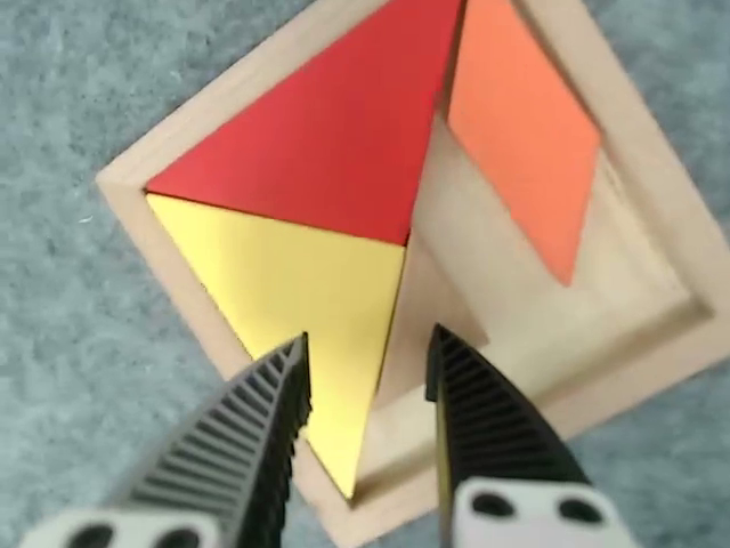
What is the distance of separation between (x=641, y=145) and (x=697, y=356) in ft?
0.176

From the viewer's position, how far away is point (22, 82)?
151 mm

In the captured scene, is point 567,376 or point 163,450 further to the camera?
point 567,376

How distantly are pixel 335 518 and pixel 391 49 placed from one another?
129 mm

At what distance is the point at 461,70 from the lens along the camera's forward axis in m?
0.128

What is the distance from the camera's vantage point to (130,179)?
0.141m

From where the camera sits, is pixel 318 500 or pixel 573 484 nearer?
pixel 573 484

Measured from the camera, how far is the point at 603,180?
12.9cm

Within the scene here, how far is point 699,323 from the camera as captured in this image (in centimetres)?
12.7

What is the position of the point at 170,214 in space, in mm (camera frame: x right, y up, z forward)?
(-53, 17, 141)

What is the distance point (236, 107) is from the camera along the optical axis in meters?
0.134

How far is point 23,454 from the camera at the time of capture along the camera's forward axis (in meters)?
0.167

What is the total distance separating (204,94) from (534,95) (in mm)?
84

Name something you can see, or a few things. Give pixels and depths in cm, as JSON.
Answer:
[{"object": "orange parallelogram", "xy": [525, 138], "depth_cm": 12.9}, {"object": "smooth red triangle", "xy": [330, 138], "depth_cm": 13.2}, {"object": "square wooden tray", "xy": [195, 299], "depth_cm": 14.4}, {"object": "yellow triangle", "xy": [308, 308], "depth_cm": 13.9}]

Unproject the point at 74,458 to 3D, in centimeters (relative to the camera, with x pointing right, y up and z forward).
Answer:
(-9.3, -5.8, 16.5)

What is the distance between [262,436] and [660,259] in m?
0.105

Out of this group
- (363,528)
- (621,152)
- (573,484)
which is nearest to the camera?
(573,484)

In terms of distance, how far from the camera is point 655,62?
0.125 m
